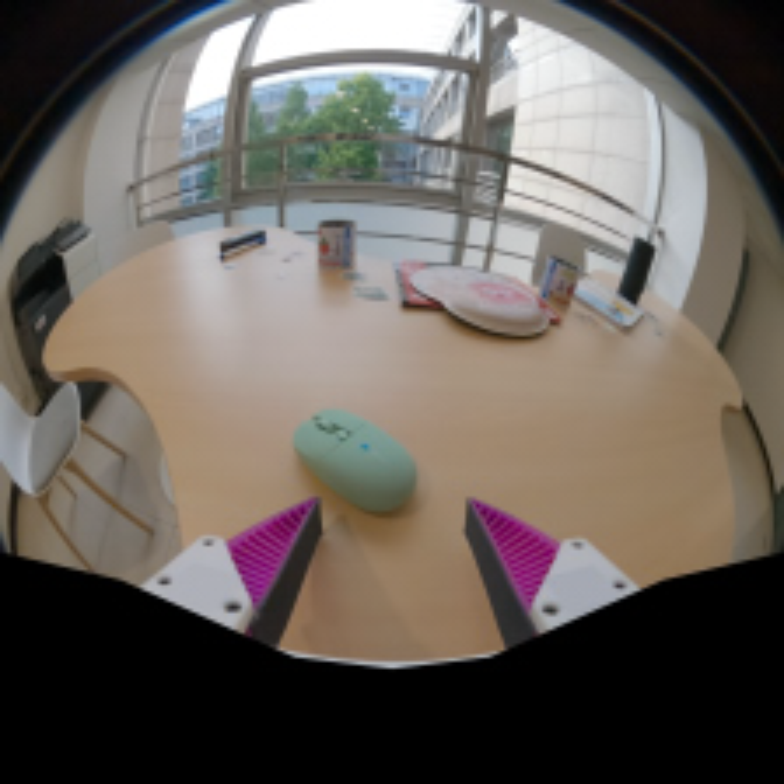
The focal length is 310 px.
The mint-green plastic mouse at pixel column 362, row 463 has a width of 0.05 metres.
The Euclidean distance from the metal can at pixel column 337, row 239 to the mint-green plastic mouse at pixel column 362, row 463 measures 0.43 metres.
